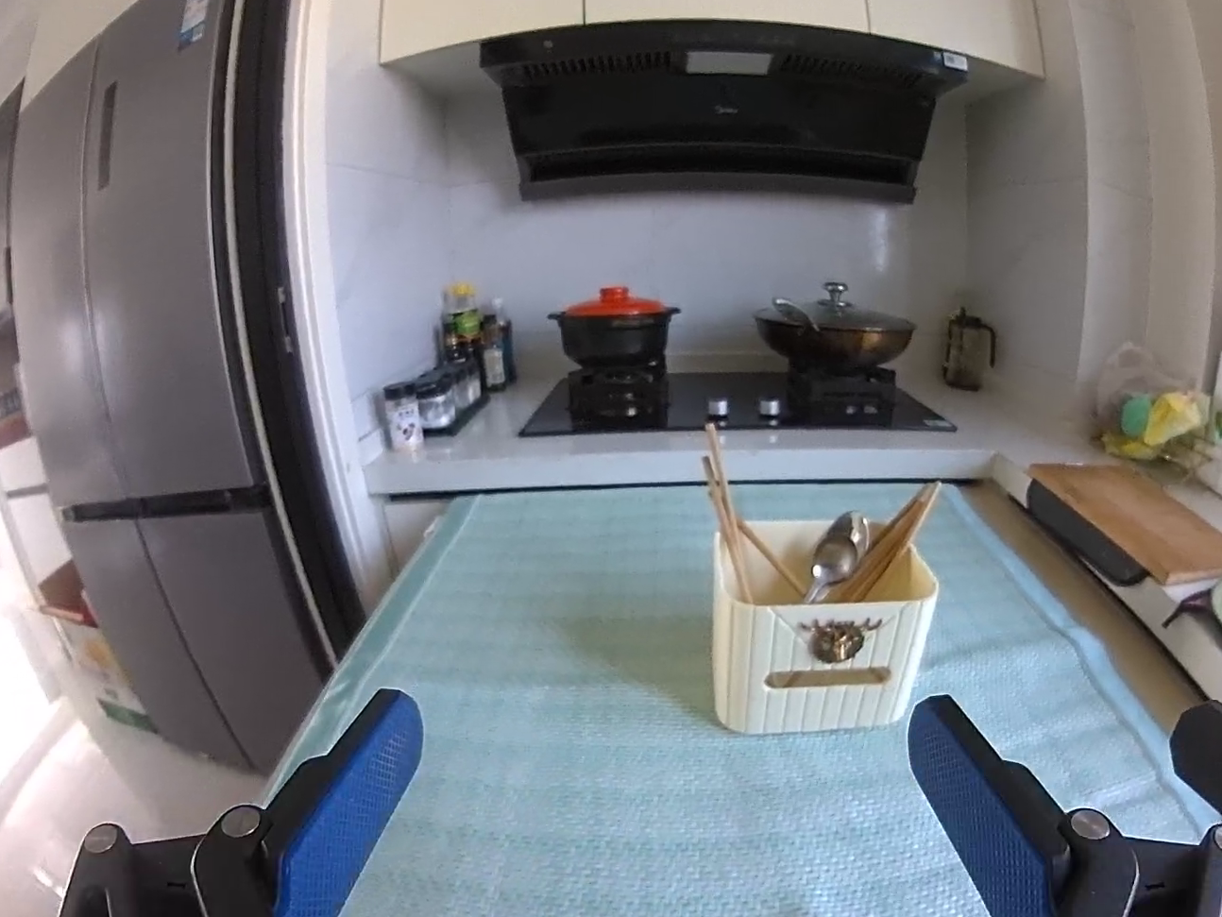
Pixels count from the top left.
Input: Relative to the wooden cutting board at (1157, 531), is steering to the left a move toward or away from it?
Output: Away from.
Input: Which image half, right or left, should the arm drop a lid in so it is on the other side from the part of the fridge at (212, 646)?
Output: Right.
